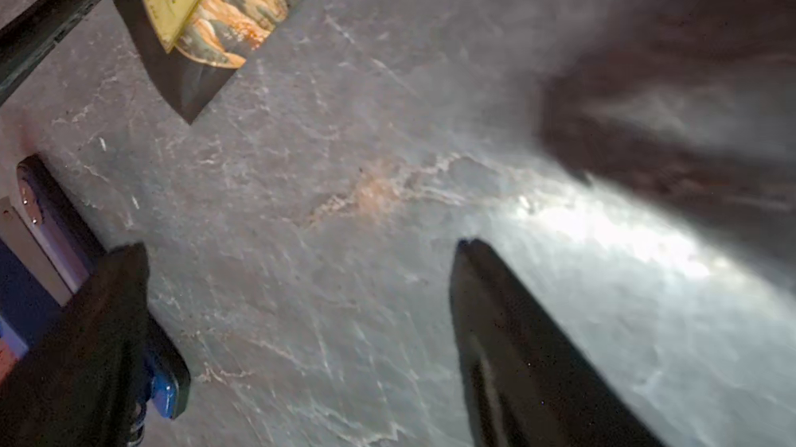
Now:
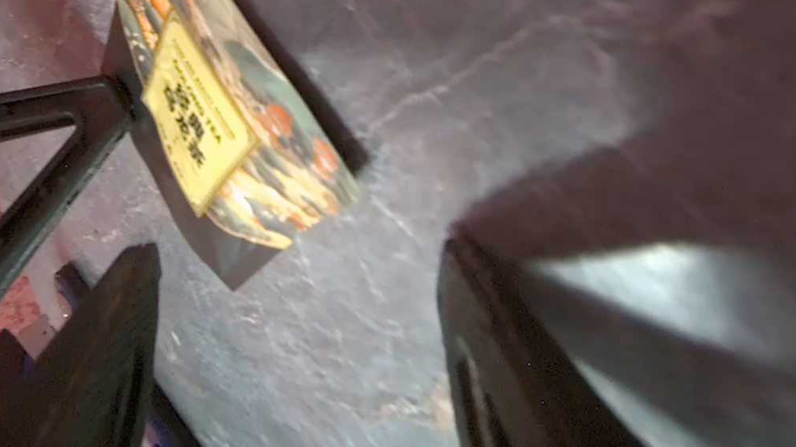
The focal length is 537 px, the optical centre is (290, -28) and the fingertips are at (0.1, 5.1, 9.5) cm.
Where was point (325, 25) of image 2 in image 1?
out of view
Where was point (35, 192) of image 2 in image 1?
[29, 18]
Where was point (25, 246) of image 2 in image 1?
[19, 61]
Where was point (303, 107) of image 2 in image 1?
out of view
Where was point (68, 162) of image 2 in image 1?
[57, 0]
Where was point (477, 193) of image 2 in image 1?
out of view
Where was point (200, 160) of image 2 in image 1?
out of view
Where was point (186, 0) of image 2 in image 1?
out of view
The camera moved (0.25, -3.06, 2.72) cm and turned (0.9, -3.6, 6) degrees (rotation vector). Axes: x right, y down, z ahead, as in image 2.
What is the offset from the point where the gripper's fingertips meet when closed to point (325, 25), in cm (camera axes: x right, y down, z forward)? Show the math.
Same point in image 1: out of view, so can't triangulate
Estimated depth ≈ 10.1 cm
Right of the camera = (x − centre x) × depth / focal length = (325 − 290) × 10.1 / 537 = 0.7 cm
Down from the camera = (y − centre y) × depth / focal length = (25 − (-28)) × 10.1 / 537 = 1.0 cm
From the fingertips = (right, down, depth) − fingertips = (0.7, 1.0, 10.1) − (0.1, 5.1, 9.5) = (0.6, -4.1, 0.6) cm
Between the fingers? no
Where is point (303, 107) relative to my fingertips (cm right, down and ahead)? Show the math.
Same point in image 1: out of view, so can't triangulate
Estimated depth ≈ 11.0 cm
Right of the camera ≈ 0.3 cm
Down from the camera ≈ 2.6 cm
From the fingertips = (right, down, depth) − fingertips = (0.3, 2.6, 11.0) − (0.1, 5.1, 9.5) = (0.2, -2.5, 1.5) cm
Between the fingers? no
